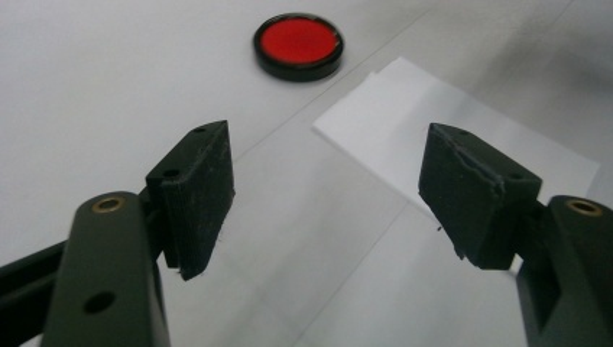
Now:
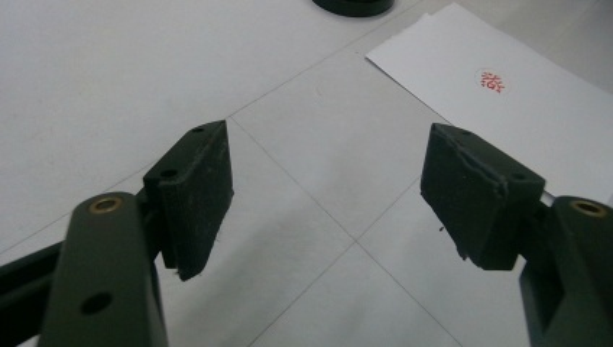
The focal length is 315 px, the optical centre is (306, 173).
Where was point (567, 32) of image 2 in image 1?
[510, 77]
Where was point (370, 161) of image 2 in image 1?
[316, 242]
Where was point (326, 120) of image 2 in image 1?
[271, 201]
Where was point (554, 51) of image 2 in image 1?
[498, 99]
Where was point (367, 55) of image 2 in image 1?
[315, 123]
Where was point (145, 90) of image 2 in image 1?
[90, 187]
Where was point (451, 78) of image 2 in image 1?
[398, 140]
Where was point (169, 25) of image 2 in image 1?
[117, 111]
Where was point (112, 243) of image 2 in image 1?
on the gripper
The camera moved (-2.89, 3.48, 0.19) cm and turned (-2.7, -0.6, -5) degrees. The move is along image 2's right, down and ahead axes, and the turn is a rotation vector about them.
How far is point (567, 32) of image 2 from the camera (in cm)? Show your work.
In image 1: (510, 77)
Lens distortion: small
With the camera's turn undone = (510, 77) rotated by (2.7, 0.6, 5) degrees = (526, 79)
Parallax in y = 79 - 32 = 47 px
Pixels from centre = 79 - 173 = -94 px
Depth = (focal length * move down - pixels from centre * move ahead) / parallax = (315 * 3.48 - (-94) * 0.19) / 47 = (1096.2 - (-17.86)) / 47 = 1114.06 / 47 = 23.7 cm
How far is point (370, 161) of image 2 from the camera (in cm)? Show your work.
In image 1: (316, 242)
Lens distortion: small
With the camera's turn undone = (316, 242) rotated by (2.7, 0.6, 5) degrees = (314, 227)
Parallax in y = 227 - 161 = 66 px
Pixels from centre = 227 - 173 = 54 px
Depth = (focal length * move down - pixels from centre * move ahead) / parallax = (315 * 3.48 - 54 * 0.19) / 66 = (1096.2 - 10.26) / 66 = 1085.94 / 66 = 16.5 cm
